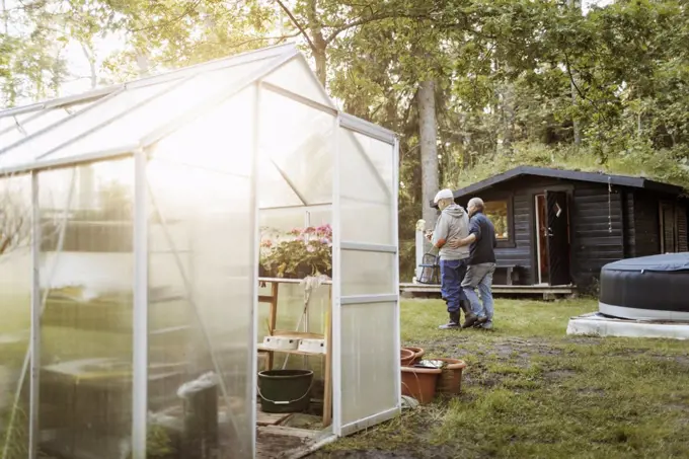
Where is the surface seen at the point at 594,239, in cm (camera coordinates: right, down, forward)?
(519, 21, 1388)

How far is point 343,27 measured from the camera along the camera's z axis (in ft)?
26.7

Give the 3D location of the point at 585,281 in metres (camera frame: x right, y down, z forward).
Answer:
(5.04, 1.08, 13.99)

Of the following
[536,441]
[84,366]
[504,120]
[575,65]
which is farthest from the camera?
[504,120]

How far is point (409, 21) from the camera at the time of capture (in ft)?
28.8

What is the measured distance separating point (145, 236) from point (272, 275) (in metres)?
2.24

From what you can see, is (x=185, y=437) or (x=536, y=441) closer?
(x=185, y=437)

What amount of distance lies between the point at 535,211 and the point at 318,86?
10557 mm

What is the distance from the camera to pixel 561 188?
1425cm

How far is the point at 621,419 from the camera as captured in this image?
4723mm

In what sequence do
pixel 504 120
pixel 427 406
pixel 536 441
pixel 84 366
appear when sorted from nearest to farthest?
1. pixel 84 366
2. pixel 536 441
3. pixel 427 406
4. pixel 504 120

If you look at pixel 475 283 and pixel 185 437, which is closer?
pixel 185 437

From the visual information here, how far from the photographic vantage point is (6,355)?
3.69 m

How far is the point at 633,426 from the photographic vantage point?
452 centimetres

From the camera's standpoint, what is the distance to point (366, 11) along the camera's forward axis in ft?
27.0

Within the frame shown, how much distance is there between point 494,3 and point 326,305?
3937 mm

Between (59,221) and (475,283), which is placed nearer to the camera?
(59,221)

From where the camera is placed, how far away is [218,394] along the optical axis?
3.53 m

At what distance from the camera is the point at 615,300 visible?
30.1 ft

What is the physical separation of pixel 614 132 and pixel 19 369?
27.3ft

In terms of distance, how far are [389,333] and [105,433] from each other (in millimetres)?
2377

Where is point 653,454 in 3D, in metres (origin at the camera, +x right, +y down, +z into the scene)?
(1.84, 1.34, 3.99)

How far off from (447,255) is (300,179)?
3403mm
